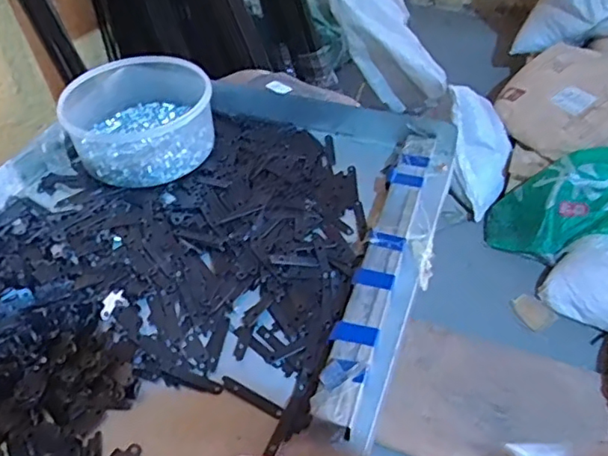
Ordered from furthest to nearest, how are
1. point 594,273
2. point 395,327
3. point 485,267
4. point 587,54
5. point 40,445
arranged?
point 587,54 > point 485,267 > point 594,273 > point 395,327 > point 40,445

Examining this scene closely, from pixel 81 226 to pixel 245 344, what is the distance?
0.207 metres

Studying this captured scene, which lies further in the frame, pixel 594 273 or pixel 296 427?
pixel 594 273

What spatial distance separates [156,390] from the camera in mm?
421

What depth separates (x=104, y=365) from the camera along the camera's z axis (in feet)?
1.415

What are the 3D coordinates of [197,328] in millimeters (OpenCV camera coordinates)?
(-84, 79, 458)

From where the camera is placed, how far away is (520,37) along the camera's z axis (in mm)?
2501

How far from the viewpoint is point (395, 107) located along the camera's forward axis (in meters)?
2.102

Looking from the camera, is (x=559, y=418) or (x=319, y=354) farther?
(x=559, y=418)

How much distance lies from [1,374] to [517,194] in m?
1.554

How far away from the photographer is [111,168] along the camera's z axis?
1.870 feet

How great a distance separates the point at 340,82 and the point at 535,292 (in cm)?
96.8

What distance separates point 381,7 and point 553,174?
73.5 cm

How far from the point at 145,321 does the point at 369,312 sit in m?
0.177

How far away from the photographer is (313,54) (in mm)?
1820

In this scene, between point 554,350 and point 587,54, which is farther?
point 587,54

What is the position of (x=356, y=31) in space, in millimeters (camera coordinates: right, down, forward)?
(168, -629, 1892)

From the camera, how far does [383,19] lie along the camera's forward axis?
1875mm

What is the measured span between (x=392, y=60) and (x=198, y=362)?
168.3 cm

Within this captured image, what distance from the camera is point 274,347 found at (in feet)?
1.460

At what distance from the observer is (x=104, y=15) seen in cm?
168.1

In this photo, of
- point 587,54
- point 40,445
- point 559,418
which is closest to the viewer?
point 40,445

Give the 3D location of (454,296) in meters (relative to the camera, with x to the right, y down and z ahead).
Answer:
(0.445, 0.203, 1.731)
